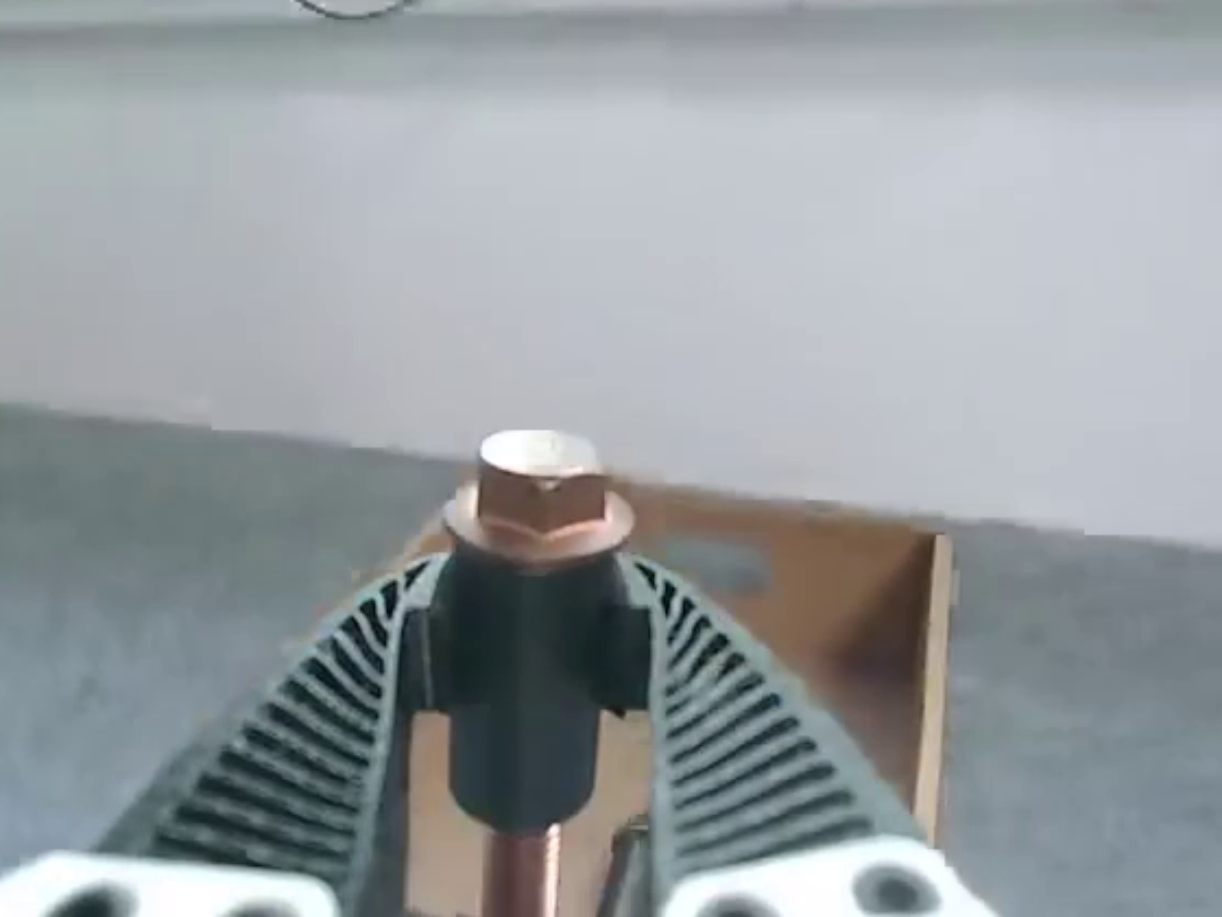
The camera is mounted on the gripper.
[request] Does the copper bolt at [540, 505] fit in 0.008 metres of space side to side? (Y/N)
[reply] N
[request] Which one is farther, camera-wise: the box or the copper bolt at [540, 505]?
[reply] The box
